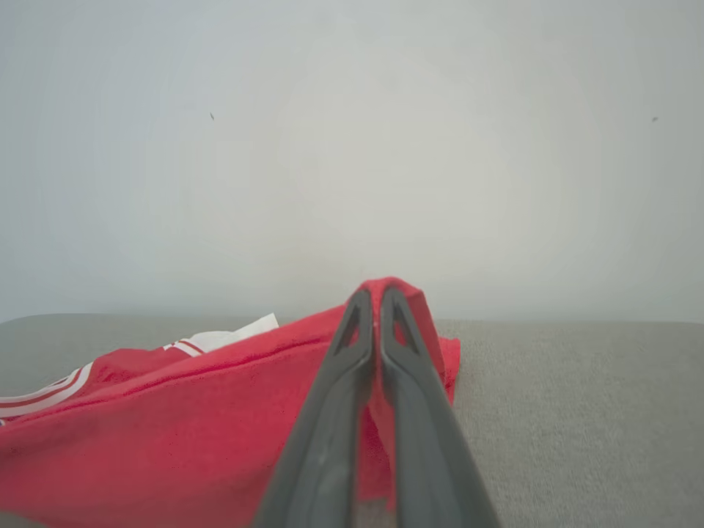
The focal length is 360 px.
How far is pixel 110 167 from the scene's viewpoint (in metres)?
0.638

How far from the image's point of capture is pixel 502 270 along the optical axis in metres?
0.529

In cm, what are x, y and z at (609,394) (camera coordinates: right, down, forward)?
(20.5, 10.4, 25.6)

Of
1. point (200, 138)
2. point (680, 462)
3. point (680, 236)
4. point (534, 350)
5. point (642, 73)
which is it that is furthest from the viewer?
point (200, 138)

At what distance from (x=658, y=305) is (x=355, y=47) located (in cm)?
56.5

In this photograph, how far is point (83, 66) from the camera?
0.584m

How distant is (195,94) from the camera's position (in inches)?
21.85

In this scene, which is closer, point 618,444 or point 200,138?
point 618,444

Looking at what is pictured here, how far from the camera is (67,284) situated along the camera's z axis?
772 millimetres

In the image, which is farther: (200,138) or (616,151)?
(200,138)

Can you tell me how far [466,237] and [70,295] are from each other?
79.8 cm

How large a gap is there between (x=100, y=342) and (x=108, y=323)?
69 millimetres

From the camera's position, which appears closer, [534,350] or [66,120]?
[534,350]

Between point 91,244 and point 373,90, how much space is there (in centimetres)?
59.2

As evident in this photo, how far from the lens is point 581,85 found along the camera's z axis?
0.418 meters

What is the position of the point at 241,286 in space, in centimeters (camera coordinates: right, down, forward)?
(-19.5, 4.1, 66.6)

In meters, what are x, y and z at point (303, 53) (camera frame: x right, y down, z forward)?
(-0.061, -0.274, 0.495)

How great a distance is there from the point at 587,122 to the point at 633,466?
401 mm

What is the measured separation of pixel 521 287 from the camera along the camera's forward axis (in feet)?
1.746

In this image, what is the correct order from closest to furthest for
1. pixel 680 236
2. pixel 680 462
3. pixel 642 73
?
pixel 680 462 < pixel 642 73 < pixel 680 236

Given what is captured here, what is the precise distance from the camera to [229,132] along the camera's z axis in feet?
1.846

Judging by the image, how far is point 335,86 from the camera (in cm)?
49.9

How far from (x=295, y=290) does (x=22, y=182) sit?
1.749 ft
